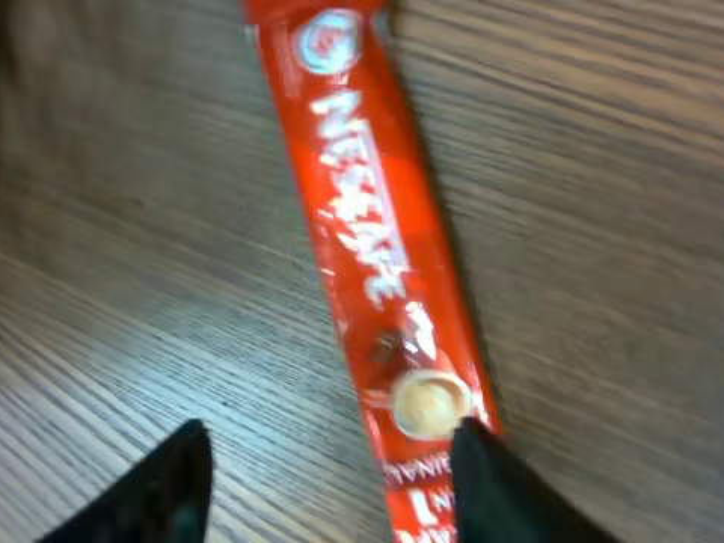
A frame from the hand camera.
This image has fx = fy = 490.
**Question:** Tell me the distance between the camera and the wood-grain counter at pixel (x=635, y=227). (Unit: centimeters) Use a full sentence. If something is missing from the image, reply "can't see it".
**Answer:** In this image, the depth of the wood-grain counter at pixel (x=635, y=227) is roughly 10.7 cm.

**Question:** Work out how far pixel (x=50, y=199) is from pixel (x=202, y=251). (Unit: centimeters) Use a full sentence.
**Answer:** The real-world distance between pixel (x=50, y=199) and pixel (x=202, y=251) is approximately 6.0 cm.

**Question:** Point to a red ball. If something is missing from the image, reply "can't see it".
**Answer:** can't see it

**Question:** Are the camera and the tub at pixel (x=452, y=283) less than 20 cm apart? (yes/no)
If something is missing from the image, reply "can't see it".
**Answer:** can't see it

